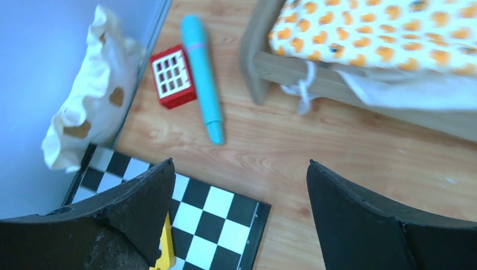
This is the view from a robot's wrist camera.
If I nudge the red block at (169, 63) horizontally to decrease its separation from the gripper, does it move left or right?
a: right
b: left
Answer:
a
When laying out callouts, which side of the red block at (169, 63), right or left, is nearer the gripper?
a: left
b: right
Answer:
b
